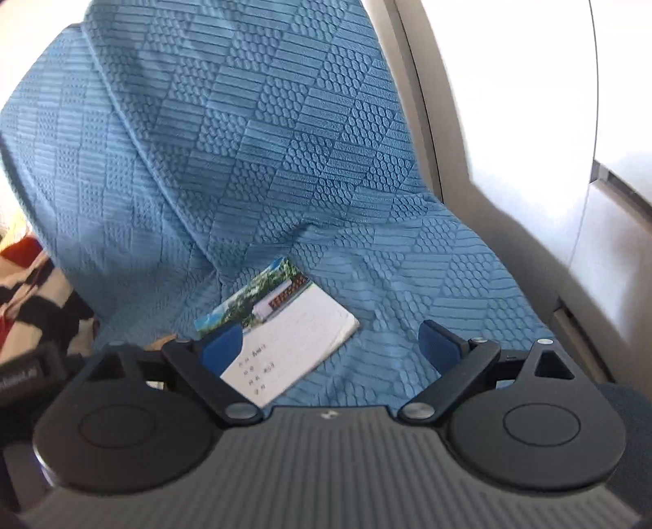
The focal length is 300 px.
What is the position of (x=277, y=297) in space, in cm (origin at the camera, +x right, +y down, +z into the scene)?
(-6.8, 5.6, 37.8)

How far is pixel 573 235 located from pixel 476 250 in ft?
0.39

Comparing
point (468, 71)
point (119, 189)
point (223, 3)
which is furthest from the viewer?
point (119, 189)

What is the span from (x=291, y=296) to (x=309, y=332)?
6.6 cm

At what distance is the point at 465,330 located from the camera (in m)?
0.25

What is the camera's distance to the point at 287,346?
31.3 cm

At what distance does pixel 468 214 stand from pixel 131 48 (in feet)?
1.91

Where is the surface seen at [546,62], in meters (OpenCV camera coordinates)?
(0.198, -0.176, 0.183)

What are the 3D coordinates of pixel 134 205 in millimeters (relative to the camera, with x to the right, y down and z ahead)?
(-303, -74, 393)

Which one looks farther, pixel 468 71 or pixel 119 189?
pixel 119 189

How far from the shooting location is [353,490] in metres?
0.04

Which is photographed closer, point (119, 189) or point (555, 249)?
point (555, 249)

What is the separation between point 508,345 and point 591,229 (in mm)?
150

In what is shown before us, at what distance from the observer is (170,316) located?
427 millimetres

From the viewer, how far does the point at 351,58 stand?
307 mm

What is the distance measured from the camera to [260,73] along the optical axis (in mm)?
307

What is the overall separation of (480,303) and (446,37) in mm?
333

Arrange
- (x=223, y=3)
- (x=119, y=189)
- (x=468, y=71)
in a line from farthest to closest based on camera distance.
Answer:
(x=119, y=189)
(x=468, y=71)
(x=223, y=3)

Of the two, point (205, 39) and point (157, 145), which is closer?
point (205, 39)

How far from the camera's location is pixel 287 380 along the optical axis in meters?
0.28

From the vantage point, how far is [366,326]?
29.7 centimetres

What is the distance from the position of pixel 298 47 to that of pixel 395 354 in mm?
349

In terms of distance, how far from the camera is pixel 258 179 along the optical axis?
1.253ft
